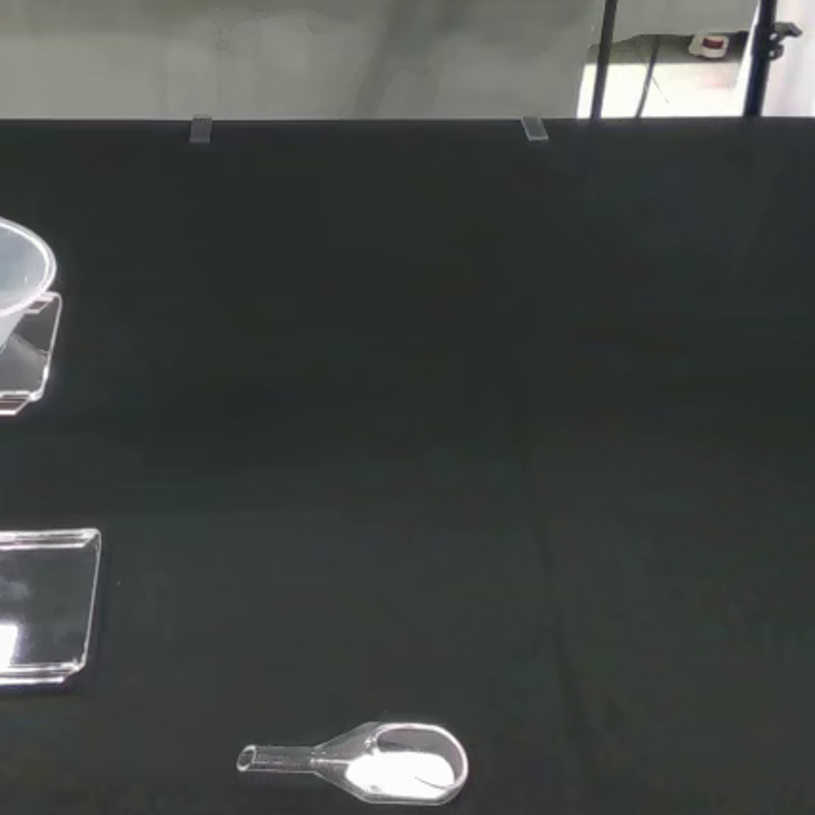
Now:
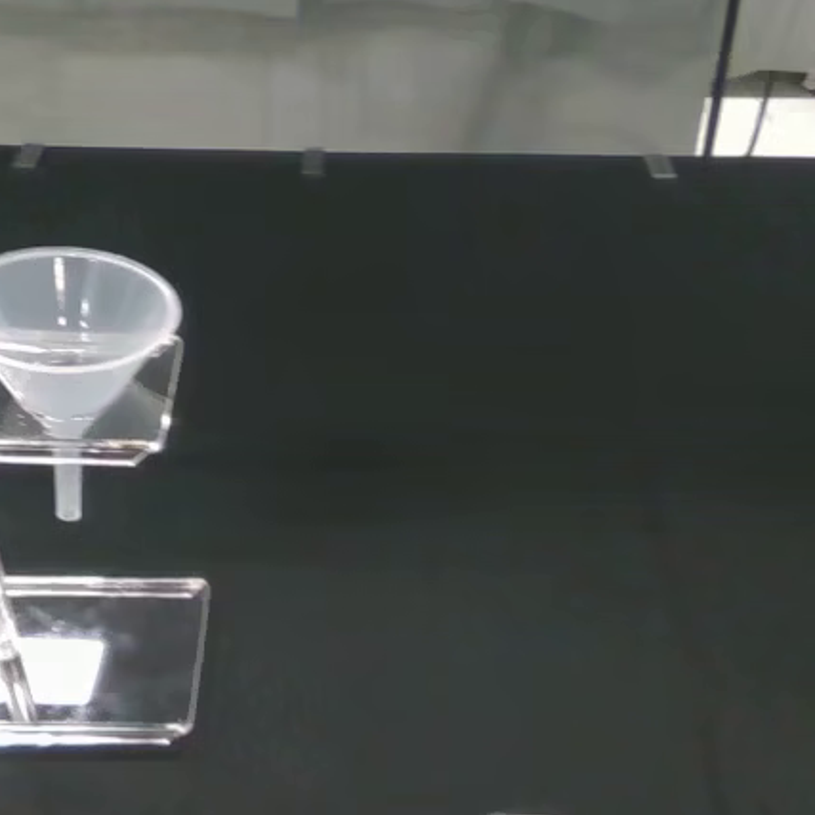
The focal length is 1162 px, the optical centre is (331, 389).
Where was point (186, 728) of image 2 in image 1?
[80, 665]
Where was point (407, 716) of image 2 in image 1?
[290, 647]
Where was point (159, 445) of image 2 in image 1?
[39, 394]
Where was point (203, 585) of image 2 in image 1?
[95, 534]
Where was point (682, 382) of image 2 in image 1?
[551, 333]
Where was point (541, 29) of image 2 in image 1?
[425, 0]
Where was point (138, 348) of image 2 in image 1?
[16, 303]
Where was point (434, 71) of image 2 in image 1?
[324, 42]
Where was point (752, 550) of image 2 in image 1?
[611, 484]
